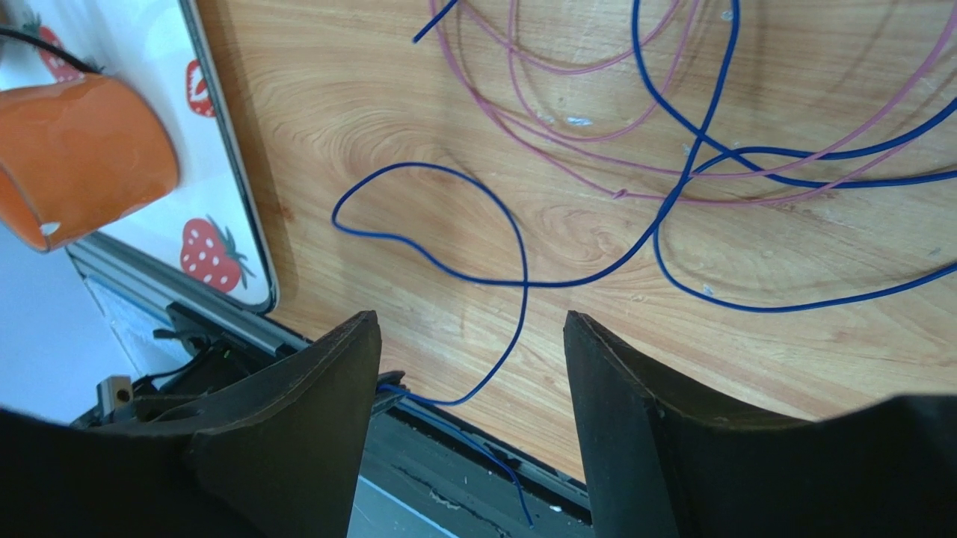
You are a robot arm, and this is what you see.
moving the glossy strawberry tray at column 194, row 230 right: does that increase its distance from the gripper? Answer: No.
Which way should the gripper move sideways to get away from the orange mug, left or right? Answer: right
